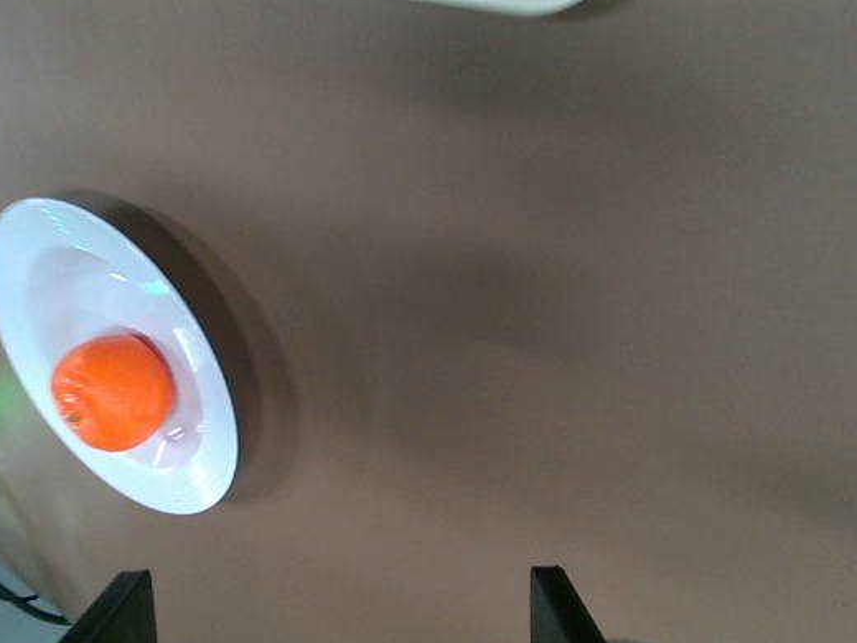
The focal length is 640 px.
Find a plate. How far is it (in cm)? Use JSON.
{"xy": [70, 281], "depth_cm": 41.1}
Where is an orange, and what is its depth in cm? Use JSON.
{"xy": [112, 384], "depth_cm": 38.0}
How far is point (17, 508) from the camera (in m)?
0.700
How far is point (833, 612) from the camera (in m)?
0.255
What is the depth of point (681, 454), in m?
0.260
